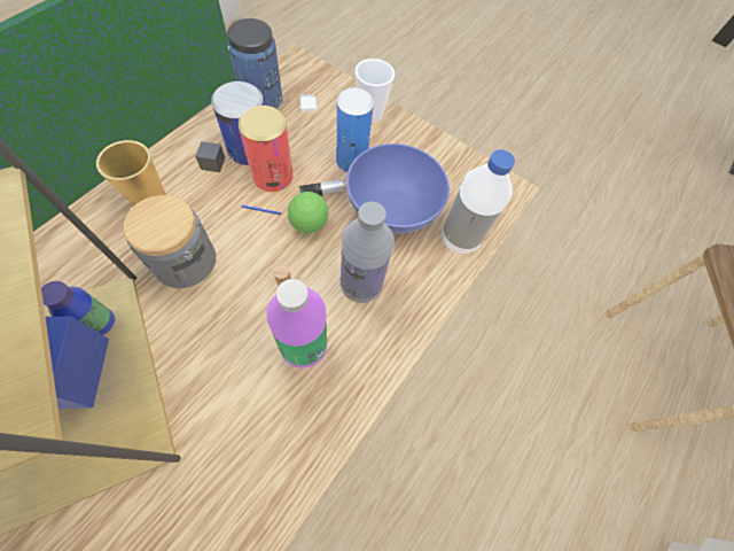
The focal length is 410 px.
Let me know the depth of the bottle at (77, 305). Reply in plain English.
Maybe 0.476 m.
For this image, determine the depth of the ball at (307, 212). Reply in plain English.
I'd say 0.589 m.
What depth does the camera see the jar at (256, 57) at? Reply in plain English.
It's about 0.637 m away.
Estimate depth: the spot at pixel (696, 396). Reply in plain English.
1.357 m.
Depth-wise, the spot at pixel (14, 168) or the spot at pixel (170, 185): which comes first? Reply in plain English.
It looks like the spot at pixel (14, 168) is nearer.
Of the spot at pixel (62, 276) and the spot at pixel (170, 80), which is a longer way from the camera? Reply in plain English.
Looks like the spot at pixel (170, 80).
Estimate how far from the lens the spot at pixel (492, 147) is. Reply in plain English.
Somewhere near 1.770 m.
